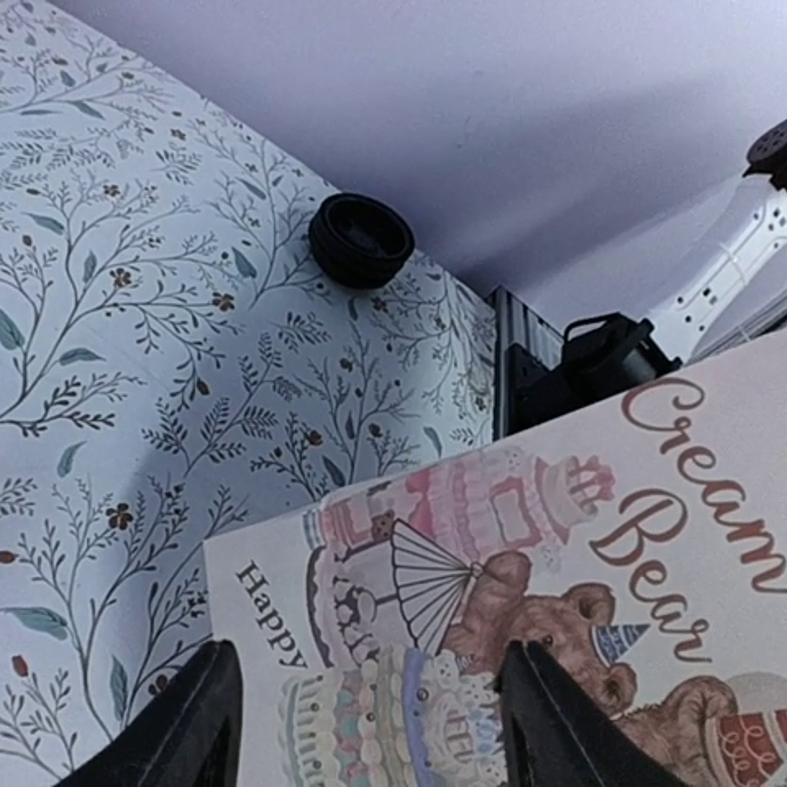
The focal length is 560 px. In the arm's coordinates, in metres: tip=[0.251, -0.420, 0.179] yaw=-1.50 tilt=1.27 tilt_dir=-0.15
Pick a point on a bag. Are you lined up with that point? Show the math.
Bag: pixel (691, 536)
Where the gripper would land if lowered straight down: (139, 726)
Offset right in the image ≈ 0.075 m
Offset up in the image ≈ 0.031 m
Image right, in the arm's axes = (cos(yaw), sin(yaw)) = (cos(-1.50), sin(-1.50)) = (0.071, -0.997)
Image up, in the arm's axes = (-sin(yaw), cos(yaw)) = (0.997, 0.071)
Move = offset right × image right + offset up × image up = 0.075 × (0.071, -0.997) + 0.031 × (0.997, 0.071) = (0.036, -0.073) m
Target = tip + move = (0.251, -0.420) + (0.036, -0.073) = (0.287, -0.493) m
Distance to move = √(0.036² + (-0.073)²) = 0.081 m
Lined up (within 0.02 m)? 0.081 ≥ 0.02, so no
